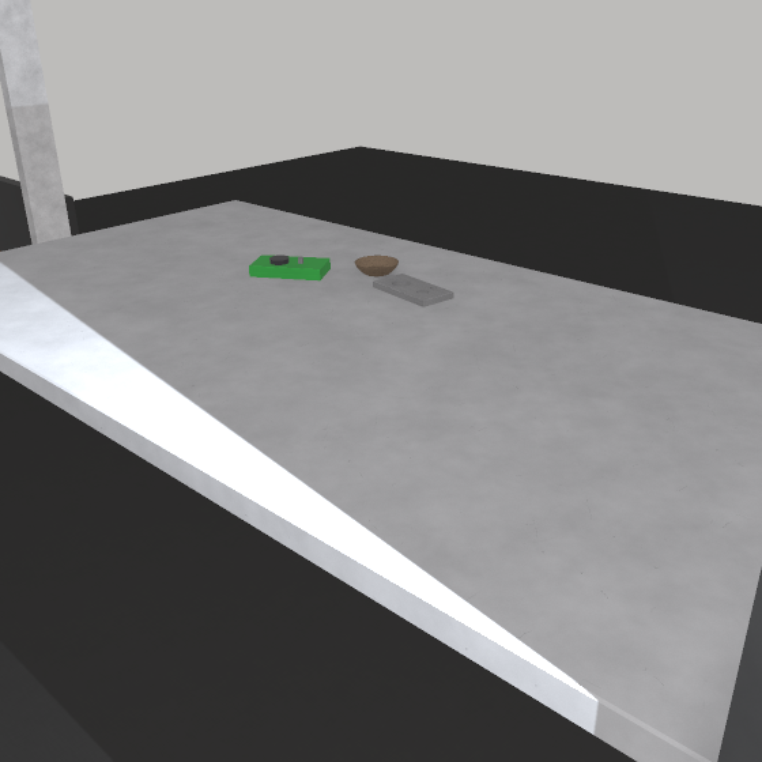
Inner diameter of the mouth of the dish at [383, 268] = 6 cm
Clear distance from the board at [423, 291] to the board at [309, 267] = 8 cm
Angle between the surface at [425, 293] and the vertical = 89°
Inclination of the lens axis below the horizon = 25°
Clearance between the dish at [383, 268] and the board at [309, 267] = 4 cm
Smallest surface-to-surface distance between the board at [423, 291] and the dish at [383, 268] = 2 cm
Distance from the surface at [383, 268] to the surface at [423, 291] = 9 cm
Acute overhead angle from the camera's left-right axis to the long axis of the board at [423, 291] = 51°
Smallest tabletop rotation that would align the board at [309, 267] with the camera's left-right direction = 12°
